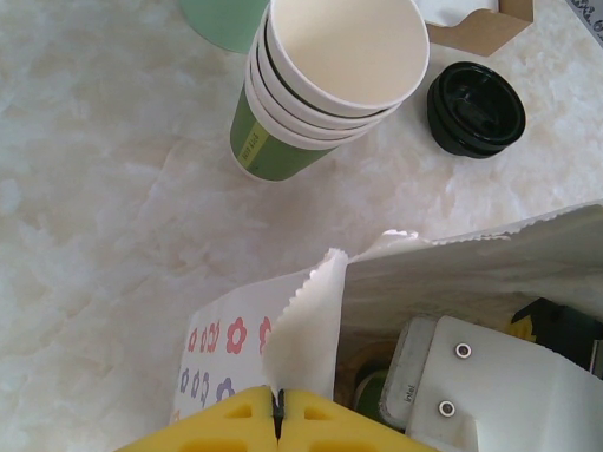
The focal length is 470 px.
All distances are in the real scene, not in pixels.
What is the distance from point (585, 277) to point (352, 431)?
0.457 ft

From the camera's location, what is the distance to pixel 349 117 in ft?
0.801

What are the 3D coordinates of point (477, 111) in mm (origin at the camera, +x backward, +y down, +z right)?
(-441, -105, 162)

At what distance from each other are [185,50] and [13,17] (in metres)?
0.127

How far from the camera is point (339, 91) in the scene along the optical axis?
313mm

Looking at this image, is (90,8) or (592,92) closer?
(90,8)

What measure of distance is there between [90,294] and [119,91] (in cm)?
15.5

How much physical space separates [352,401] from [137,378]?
14.7cm

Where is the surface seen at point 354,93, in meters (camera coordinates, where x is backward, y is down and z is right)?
(-0.298, -0.083, 0.033)

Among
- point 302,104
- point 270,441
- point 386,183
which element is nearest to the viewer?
point 270,441

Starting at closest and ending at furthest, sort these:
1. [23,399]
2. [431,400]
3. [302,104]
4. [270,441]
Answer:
[270,441]
[431,400]
[302,104]
[23,399]

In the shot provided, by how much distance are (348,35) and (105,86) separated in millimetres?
188

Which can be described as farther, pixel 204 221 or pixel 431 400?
pixel 204 221

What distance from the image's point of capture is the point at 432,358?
158mm

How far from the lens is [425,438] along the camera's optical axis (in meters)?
0.148

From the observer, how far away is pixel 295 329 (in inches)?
3.79

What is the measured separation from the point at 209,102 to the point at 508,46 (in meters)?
0.333

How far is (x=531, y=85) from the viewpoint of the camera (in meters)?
0.506

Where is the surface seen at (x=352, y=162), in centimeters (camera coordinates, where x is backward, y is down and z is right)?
(-40.6, -5.5, 4.3)

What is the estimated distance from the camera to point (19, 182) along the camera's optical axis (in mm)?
309

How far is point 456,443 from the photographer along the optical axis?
0.483 feet

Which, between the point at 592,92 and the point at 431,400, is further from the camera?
the point at 592,92

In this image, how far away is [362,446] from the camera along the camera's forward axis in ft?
0.231
